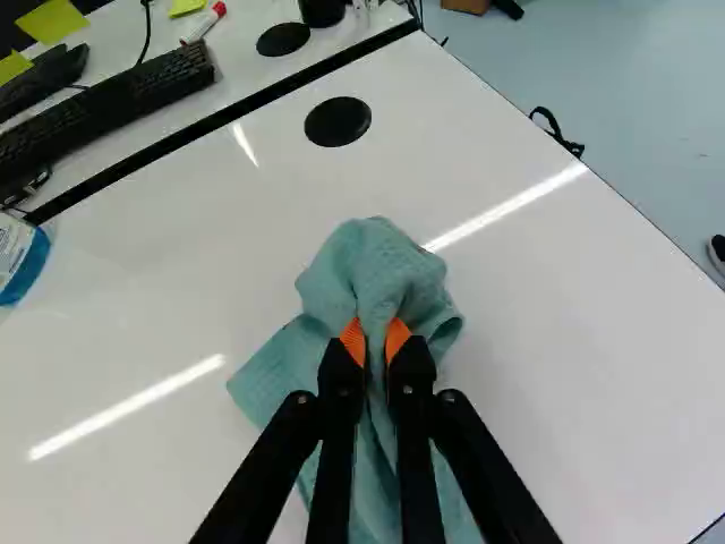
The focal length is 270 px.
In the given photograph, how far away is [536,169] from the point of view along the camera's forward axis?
0.943 feet

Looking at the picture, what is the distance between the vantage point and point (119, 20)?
54.5 centimetres

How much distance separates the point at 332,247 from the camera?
0.173 metres

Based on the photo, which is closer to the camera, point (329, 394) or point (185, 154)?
point (329, 394)

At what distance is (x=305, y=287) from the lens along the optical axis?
0.588 feet

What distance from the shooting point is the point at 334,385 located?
12.4 cm

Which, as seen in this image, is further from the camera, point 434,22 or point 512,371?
point 434,22

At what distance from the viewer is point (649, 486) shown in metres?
0.180

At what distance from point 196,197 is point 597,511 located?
485mm

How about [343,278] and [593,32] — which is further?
[593,32]

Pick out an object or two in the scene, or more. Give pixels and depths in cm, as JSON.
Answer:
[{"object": "green towel", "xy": [372, 265], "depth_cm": 15.3}]

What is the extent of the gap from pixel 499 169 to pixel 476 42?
1.862 meters

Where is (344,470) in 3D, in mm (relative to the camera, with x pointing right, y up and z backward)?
(-10, -66, -93)

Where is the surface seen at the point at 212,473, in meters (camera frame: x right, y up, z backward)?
(-0.133, -0.159, -0.220)

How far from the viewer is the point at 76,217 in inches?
13.76

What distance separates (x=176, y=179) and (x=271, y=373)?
30.4cm

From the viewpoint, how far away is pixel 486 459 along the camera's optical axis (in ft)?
0.314

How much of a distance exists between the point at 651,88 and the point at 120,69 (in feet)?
6.808
